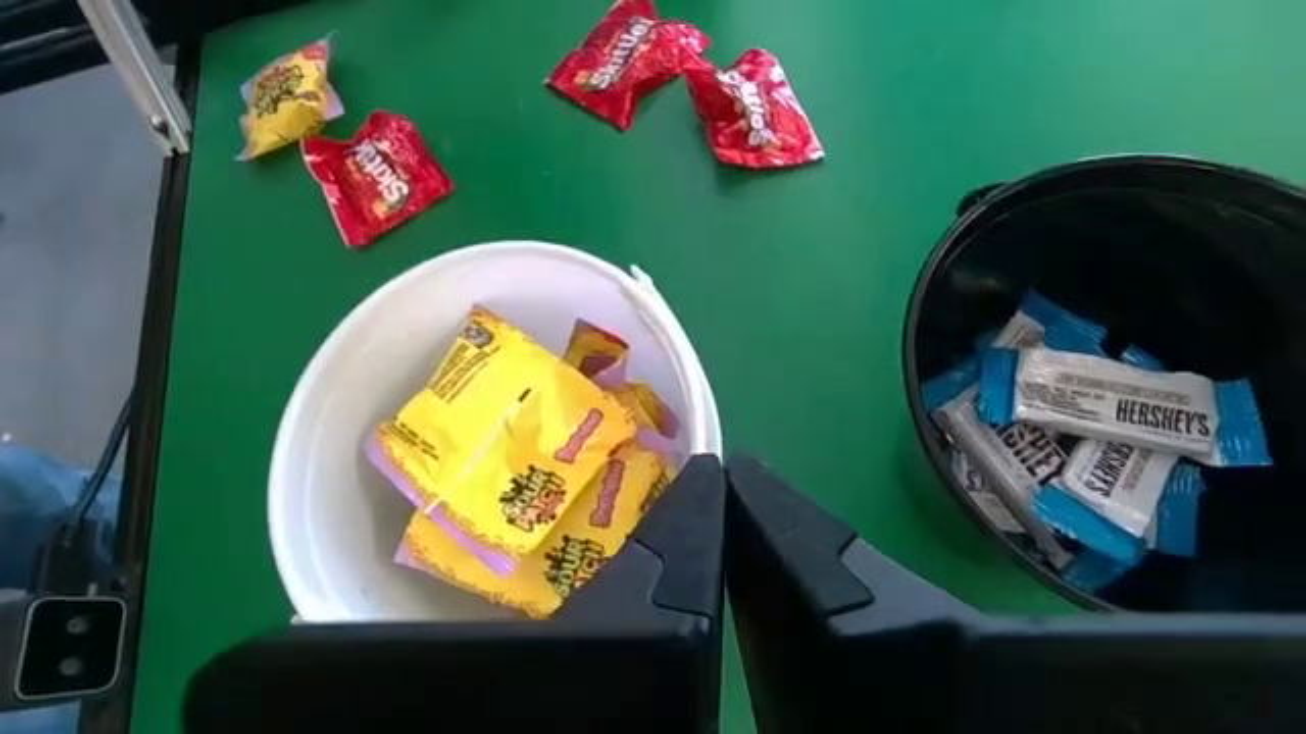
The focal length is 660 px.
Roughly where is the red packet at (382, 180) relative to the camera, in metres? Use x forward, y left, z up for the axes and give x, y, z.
(0.395, 0.170, 0.113)
